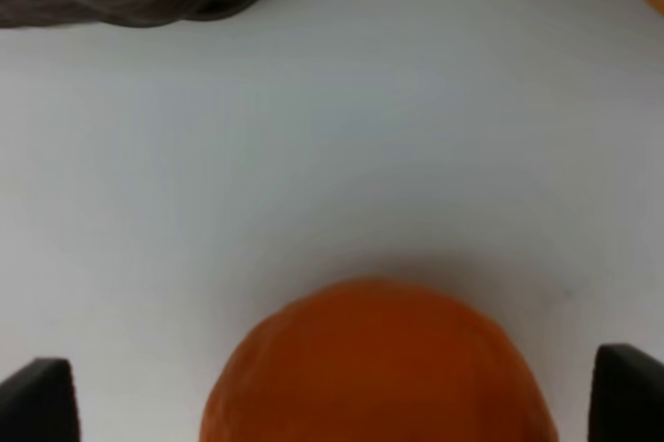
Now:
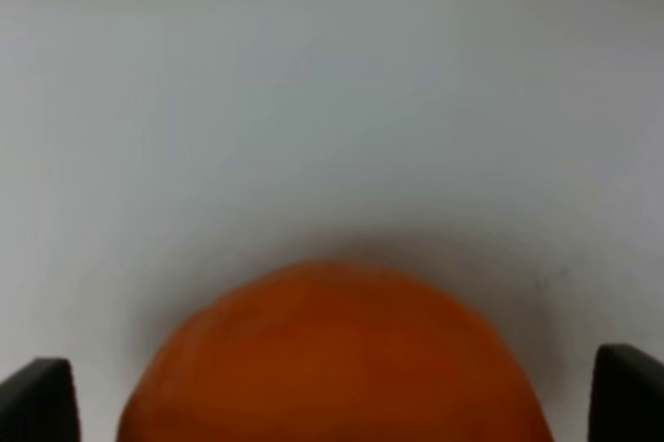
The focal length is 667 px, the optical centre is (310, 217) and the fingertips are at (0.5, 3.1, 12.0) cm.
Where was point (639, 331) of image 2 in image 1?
[639, 338]
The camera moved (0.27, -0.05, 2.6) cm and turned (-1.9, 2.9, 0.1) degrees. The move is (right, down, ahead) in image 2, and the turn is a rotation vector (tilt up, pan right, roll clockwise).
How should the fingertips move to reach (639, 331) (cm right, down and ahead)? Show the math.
Match in image 1: (639, 338)
Lens distortion: small
Corrected for the turn = (639, 338) rotated by (1.9, -2.9, -0.1) degrees = (597, 312)
Disparity in x = 597 - 639 = -42 px
Pixels from centre = 597 - 310 = 287 px
Depth = (focal length * move right - pixels from centre * move ahead) / disparity = (667 * 0.27 - 287 * 2.6) / (-42) = (180.09 - 746.2) / (-42) = -566.11 / (-42) = 13.5 cm
Right of the camera = (x - centre x) * depth / focal length = (639 - 310) * 13.5 / 667 = 6.7 cm
Down from the camera = (y - centre y) * depth / focal length = (331 - 217) * 13.5 / 667 = 2.3 cm
Offset = (right, down, depth) - fingertips = (6.7, 2.3, 13.5) - (0.5, 3.1, 12.0) = (6.2, -0.8, 1.5) cm
Between the fingers? no
